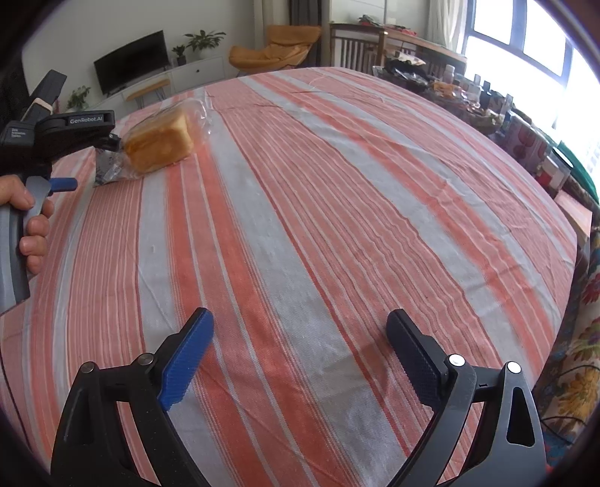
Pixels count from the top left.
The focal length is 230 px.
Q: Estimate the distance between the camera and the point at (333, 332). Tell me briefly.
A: Depth: 11.2 centimeters.
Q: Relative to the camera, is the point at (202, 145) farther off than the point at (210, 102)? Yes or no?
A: No.
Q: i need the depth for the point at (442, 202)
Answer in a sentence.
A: I'd say 16.8 centimeters.
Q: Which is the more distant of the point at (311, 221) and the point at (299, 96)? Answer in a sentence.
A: My answer is the point at (299, 96).
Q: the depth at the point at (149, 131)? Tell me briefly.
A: 17.4 centimeters.
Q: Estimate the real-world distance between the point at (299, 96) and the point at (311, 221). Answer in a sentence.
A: It's about 28.3 centimeters.
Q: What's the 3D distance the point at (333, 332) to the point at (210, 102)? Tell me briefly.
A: Approximately 40.5 centimeters.
